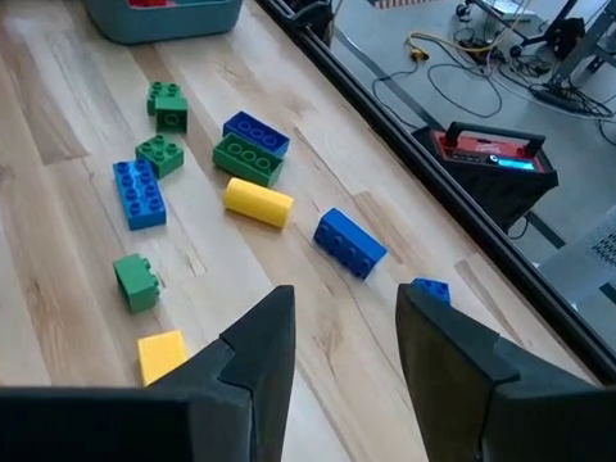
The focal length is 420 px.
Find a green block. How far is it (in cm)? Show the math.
Pixel: (239, 158)
Edges: (217, 146), (276, 177)
Apparent span = sqrt((276 - 217)^2 + (177 - 146)^2) = 67 px
True span: about 6.9 cm
Depth = focal length * true span / apparent span = 420 * 6.9 / 67 = 43.3 cm
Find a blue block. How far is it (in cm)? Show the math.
Pixel: (342, 238)
Edges: (321, 221), (374, 265)
Apparent span = sqrt((374 - 321)^2 + (265 - 221)^2) = 69 px
True span: about 6.2 cm
Depth = focal length * true span / apparent span = 420 * 6.2 / 69 = 37.7 cm
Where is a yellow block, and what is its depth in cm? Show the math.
Pixel: (259, 203)
Edges: (226, 192), (288, 213)
Apparent span = sqrt((288 - 226)^2 + (213 - 192)^2) = 65 px
True span: about 6.0 cm
Depth = focal length * true span / apparent span = 420 * 6.0 / 65 = 38.8 cm
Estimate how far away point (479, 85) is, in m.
2.646
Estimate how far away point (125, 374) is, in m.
0.292
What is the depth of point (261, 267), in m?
0.370
